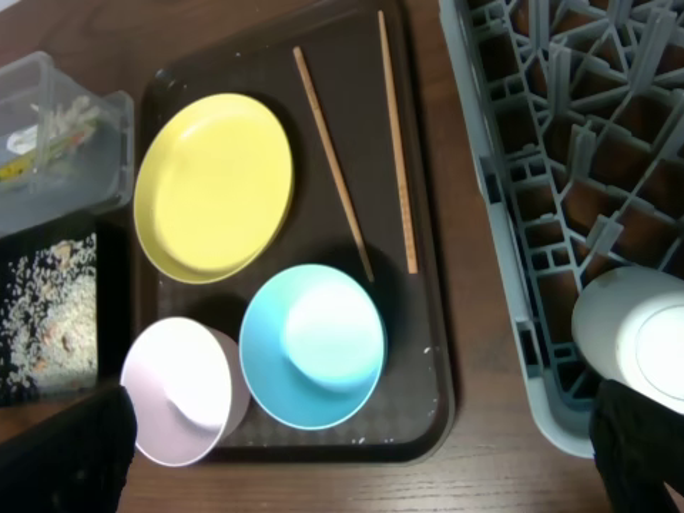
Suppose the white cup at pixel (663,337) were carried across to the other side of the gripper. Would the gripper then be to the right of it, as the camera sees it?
yes
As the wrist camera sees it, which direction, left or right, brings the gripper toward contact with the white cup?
right
